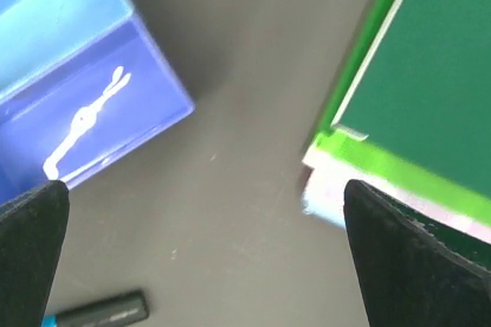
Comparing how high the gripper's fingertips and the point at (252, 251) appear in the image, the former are higher.
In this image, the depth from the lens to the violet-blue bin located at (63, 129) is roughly 370 mm.
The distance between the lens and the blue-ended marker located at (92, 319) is 371 mm.
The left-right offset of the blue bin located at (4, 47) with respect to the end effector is 167 mm left.
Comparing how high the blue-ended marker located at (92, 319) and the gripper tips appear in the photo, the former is lower.
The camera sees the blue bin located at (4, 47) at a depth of 372 mm.
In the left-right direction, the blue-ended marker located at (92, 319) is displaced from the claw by 96 mm left.
